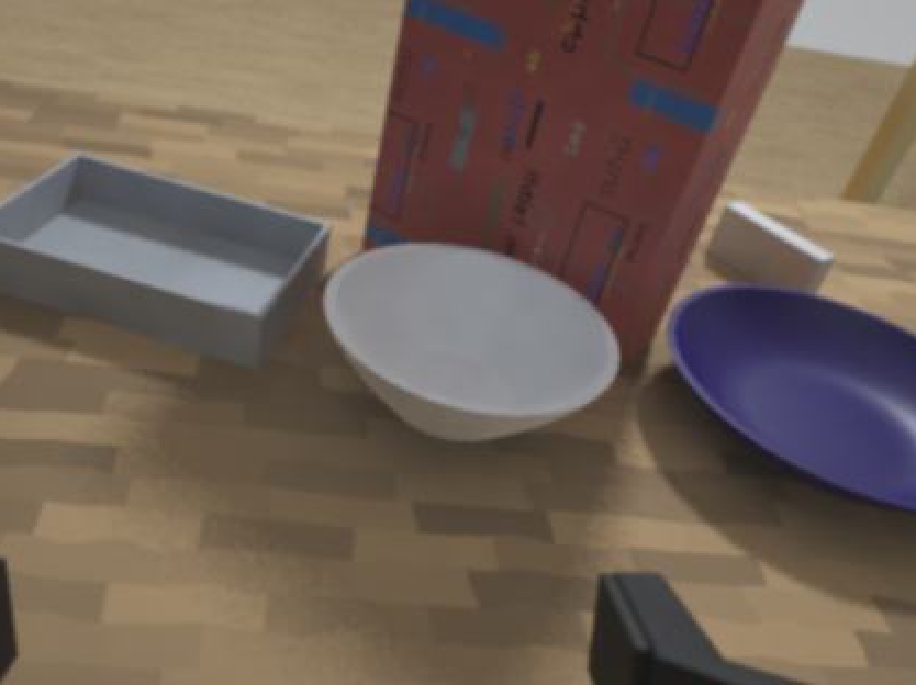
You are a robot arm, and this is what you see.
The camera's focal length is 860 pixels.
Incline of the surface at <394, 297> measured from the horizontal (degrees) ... 52
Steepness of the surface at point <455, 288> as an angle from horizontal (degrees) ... 53
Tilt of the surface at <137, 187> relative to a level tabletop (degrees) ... 90
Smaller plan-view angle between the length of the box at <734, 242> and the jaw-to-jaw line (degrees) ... 57
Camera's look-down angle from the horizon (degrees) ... 33
